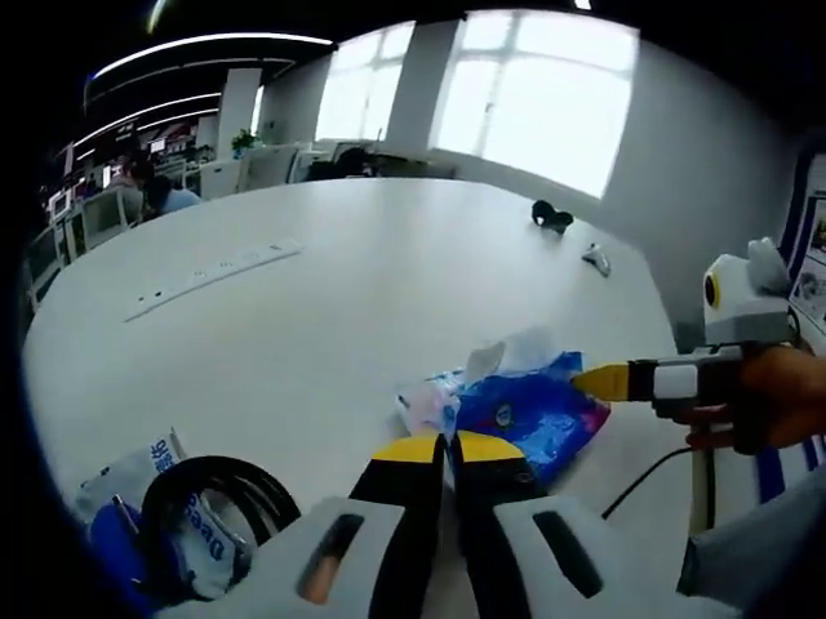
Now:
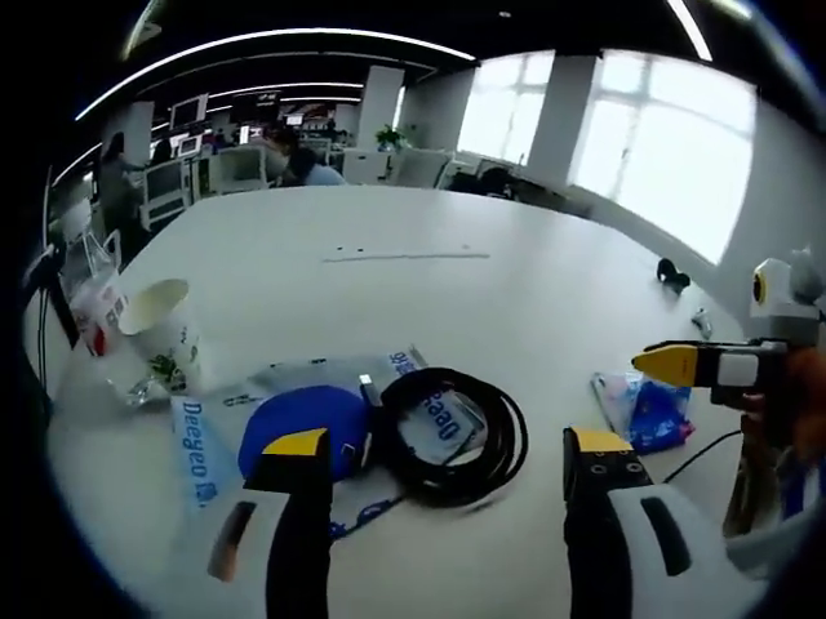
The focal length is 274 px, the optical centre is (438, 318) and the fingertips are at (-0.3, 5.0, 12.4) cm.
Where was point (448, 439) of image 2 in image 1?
[219, 559]
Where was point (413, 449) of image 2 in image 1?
[194, 573]
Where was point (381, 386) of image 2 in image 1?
[140, 499]
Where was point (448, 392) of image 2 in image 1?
[201, 496]
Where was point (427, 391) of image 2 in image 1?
[184, 495]
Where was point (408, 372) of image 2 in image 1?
[163, 471]
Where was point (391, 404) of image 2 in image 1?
[152, 523]
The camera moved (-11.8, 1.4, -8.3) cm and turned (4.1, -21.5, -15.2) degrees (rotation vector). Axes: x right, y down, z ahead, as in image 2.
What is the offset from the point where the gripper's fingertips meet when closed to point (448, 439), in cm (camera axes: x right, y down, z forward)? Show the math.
In image 1: (219, 559)
Lens distortion: too large to triangulate
Depth ≈ 17.7 cm
Right of the camera ≈ 0.7 cm
Down from the camera ≈ 8.4 cm
Offset = (right, down, depth) − fingertips = (0.7, 8.4, 17.7) − (-0.3, 5.0, 12.4) = (1.0, 3.4, 5.3) cm
Between the fingers? no
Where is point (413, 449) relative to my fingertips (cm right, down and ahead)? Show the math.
In image 1: (194, 573)
Lens distortion: too large to triangulate
Depth ≈ 16.9 cm
Right of the camera ≈ -1.7 cm
Down from the camera ≈ 8.8 cm
Offset = (right, down, depth) − fingertips = (-1.7, 8.8, 16.9) − (-0.3, 5.0, 12.4) = (-1.4, 3.8, 4.5) cm
Between the fingers? no
